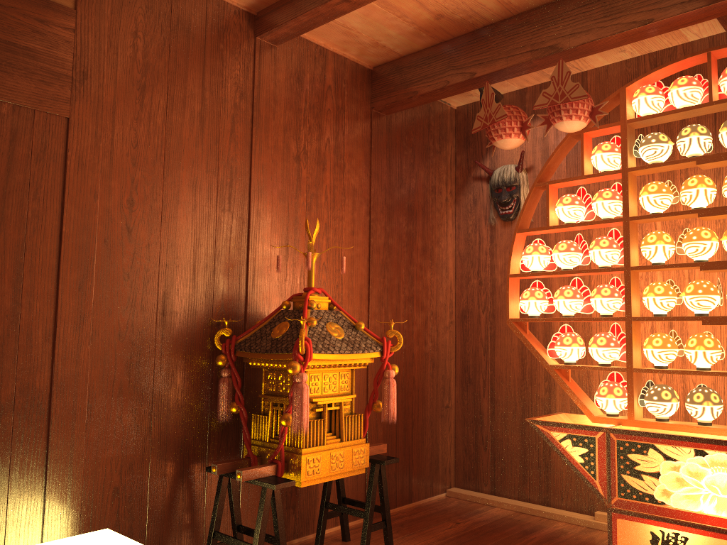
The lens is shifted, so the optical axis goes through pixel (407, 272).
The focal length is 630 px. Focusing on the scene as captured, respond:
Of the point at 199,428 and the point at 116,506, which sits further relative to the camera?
the point at 199,428

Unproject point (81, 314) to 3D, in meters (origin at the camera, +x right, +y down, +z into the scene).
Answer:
(-1.20, 0.15, 2.32)

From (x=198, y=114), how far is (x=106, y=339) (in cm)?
104

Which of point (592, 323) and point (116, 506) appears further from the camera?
point (592, 323)

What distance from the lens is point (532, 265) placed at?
307 cm

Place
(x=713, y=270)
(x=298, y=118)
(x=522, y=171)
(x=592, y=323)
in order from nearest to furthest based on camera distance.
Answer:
1. (x=713, y=270)
2. (x=298, y=118)
3. (x=592, y=323)
4. (x=522, y=171)

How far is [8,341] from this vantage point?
2142mm

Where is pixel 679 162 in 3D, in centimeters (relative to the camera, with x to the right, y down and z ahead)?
(115, -46, 264)

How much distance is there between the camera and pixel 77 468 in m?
2.28

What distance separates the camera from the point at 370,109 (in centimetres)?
360

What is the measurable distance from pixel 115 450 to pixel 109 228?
0.85m

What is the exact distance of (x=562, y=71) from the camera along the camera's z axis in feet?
8.87

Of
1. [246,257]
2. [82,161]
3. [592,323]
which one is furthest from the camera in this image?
[592,323]

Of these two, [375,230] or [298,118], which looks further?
[375,230]

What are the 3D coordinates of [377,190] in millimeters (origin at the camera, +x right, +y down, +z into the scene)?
(-172, -469, 3588)

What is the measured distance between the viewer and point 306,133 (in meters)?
3.22

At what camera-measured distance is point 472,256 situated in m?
4.05

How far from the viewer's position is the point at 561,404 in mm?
3576

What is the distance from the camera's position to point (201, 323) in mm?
2701

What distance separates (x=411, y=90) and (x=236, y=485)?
2.17 m

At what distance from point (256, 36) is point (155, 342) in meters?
1.51

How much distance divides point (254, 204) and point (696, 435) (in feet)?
7.29

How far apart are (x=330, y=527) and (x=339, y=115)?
2161 mm
